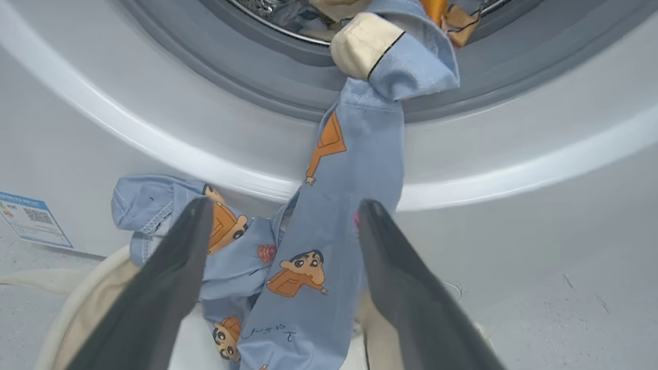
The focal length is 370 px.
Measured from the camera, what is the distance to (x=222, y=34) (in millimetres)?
241

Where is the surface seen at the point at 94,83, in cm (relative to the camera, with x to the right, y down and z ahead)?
(-16.0, -6.9, 23.3)

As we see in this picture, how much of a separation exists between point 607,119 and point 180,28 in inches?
11.02

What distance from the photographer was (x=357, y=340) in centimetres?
39.2

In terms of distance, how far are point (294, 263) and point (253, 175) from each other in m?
0.08

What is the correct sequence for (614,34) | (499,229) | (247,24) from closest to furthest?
(614,34), (247,24), (499,229)

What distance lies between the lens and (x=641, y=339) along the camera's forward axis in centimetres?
60.6

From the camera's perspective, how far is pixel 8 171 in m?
0.29

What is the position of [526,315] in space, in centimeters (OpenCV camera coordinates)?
(29.3, 19.5, 57.1)

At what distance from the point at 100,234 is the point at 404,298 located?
0.39 metres

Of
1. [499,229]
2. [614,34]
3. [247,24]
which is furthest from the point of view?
[499,229]

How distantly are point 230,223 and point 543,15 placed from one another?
0.25m

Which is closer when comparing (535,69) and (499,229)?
(535,69)

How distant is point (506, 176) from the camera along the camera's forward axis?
0.942ft

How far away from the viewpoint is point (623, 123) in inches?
9.62

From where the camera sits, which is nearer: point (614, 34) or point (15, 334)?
point (614, 34)

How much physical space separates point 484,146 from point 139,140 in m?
0.26

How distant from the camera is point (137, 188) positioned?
0.866 ft

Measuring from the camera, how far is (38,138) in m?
0.26

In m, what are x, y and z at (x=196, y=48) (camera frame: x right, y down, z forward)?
(-0.083, -0.086, 0.220)

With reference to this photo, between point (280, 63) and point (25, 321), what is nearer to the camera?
point (280, 63)

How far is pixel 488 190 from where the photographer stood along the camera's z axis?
29.2 cm

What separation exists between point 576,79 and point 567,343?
491 millimetres
